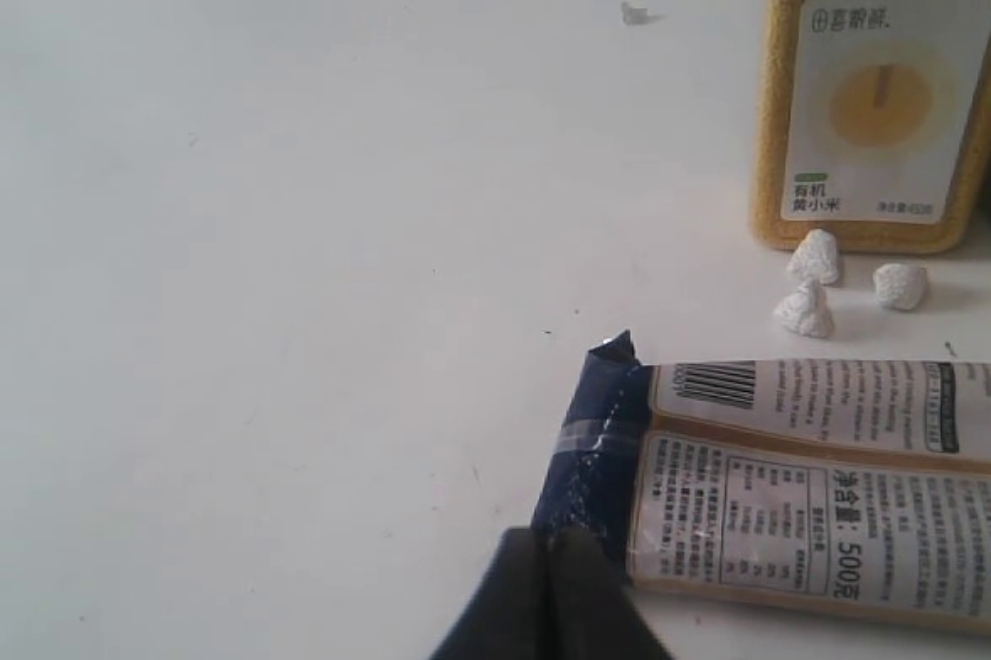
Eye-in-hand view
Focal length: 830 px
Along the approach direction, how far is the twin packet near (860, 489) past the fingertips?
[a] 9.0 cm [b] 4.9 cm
a
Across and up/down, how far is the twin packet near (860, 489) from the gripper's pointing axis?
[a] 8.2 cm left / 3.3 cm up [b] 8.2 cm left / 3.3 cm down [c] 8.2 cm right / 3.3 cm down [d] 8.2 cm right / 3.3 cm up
c
